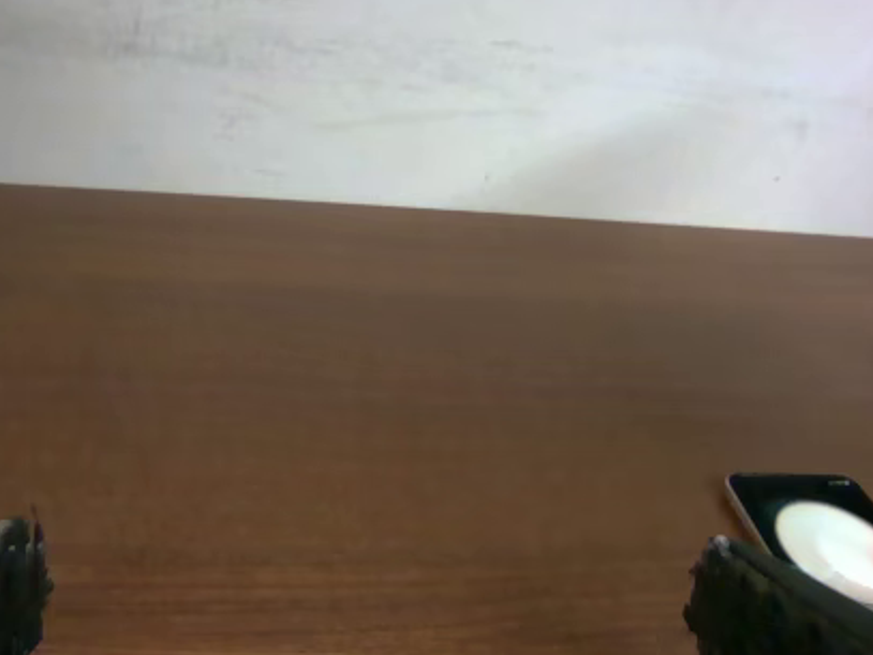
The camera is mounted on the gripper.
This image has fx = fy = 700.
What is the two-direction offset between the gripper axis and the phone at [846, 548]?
Shift 0.214 meters to the right and 0.162 meters down.
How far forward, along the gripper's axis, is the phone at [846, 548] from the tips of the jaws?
The phone at [846, 548] is 0.171 meters ahead.
